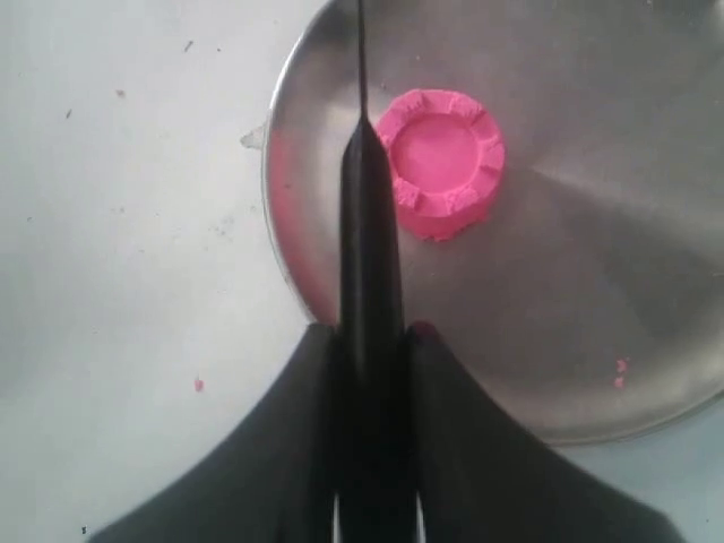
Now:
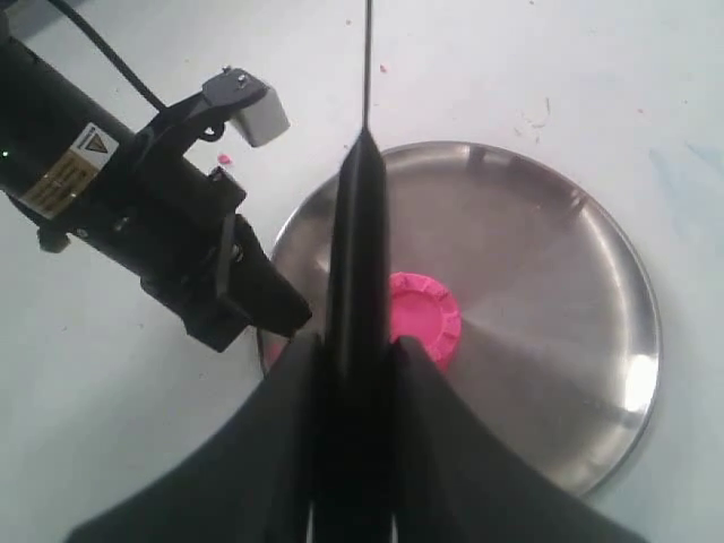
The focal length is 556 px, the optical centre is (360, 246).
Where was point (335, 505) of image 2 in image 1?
moved
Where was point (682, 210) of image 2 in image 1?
out of view
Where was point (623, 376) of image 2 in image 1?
out of view
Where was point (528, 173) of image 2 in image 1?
out of view
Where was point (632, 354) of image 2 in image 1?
out of view
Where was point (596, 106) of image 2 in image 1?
out of view
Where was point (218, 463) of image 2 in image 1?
on the gripper
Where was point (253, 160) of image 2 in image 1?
out of view
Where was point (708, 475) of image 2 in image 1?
out of view
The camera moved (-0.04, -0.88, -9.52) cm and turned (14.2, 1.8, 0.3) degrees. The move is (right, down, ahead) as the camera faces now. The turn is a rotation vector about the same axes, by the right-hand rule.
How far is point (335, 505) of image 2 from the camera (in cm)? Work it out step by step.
Match in image 1: it moved, so can't triangulate
Depth ≈ 10.0 cm
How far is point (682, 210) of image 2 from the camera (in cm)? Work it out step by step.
Match in image 1: out of view, so can't triangulate
Depth ≈ 42.0 cm
